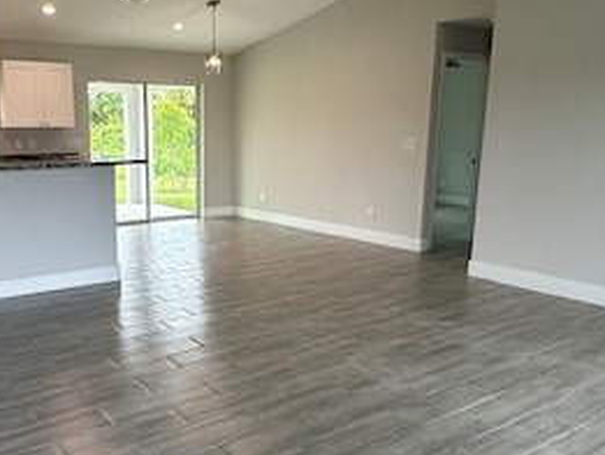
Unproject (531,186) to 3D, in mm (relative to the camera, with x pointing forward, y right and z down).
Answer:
(5656, 1896, -326)

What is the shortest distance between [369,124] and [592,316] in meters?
3.50

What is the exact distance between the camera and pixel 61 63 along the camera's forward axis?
24.9 ft

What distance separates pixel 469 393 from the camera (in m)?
3.46

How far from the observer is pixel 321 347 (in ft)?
13.2

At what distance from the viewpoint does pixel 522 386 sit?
360 cm

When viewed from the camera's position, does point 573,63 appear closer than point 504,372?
No

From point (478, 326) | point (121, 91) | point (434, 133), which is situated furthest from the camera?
point (121, 91)

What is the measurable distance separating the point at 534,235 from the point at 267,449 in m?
3.76

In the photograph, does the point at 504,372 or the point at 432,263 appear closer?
the point at 504,372

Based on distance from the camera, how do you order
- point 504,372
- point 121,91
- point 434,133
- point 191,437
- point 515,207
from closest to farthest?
point 191,437, point 504,372, point 515,207, point 434,133, point 121,91

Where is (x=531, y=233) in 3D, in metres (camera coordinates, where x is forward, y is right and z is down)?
(5.69, 1.92, 0.07)

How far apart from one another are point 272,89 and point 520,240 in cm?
436

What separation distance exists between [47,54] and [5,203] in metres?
3.73

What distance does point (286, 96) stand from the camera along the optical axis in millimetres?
8583

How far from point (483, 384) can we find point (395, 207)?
12.9 feet

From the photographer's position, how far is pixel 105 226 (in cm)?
528

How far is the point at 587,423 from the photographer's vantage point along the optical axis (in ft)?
10.5

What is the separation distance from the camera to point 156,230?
324 inches

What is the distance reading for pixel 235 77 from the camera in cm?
938

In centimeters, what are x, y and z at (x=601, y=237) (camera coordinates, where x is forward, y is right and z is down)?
(529, 230, 11)

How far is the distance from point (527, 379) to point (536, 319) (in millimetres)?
1256
